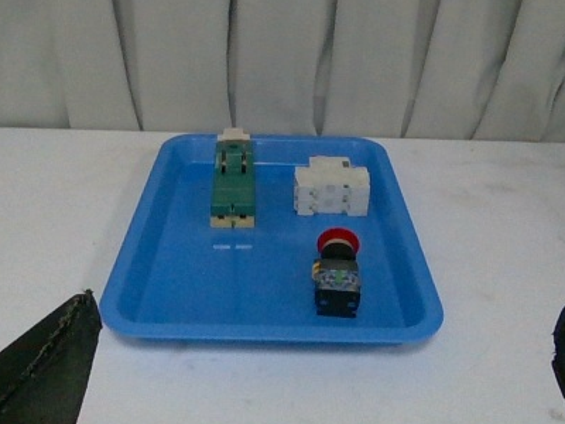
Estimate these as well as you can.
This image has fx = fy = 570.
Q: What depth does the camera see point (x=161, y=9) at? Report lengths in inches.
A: 24.9 in
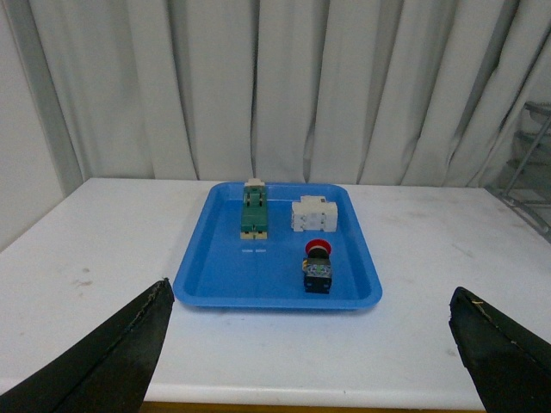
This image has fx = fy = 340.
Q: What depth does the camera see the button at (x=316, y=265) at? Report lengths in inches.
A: 18.5 in
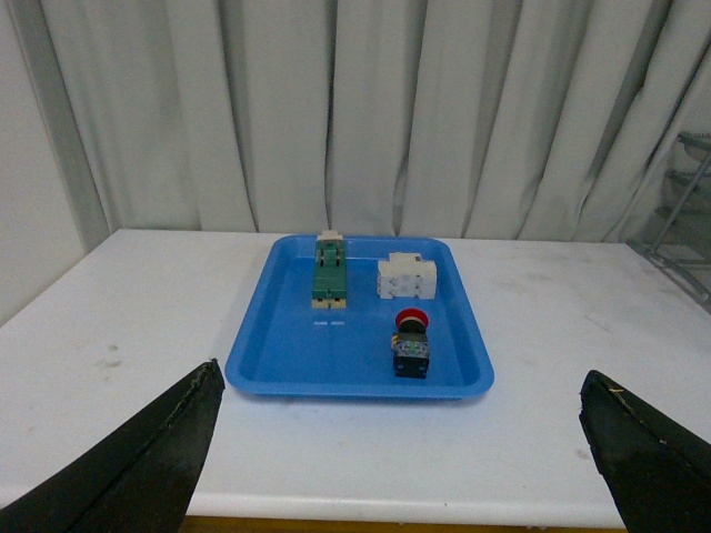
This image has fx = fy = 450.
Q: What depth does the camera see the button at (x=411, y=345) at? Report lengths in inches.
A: 18.4 in
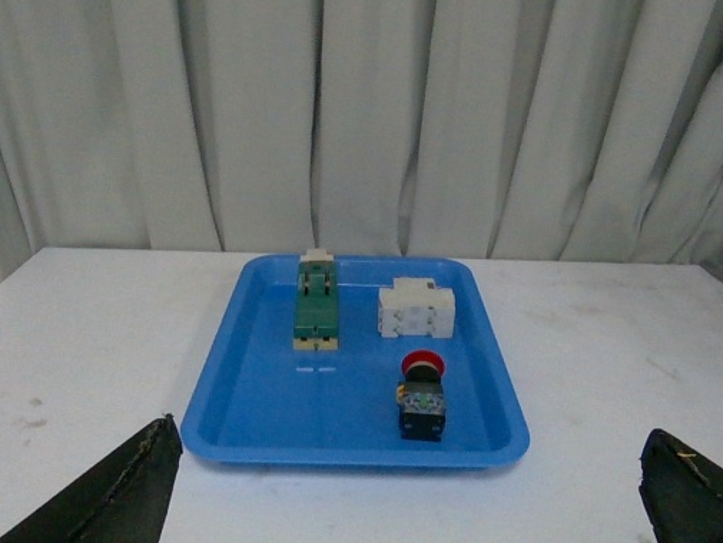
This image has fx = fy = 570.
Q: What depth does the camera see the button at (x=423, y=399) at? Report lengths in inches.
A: 18.1 in
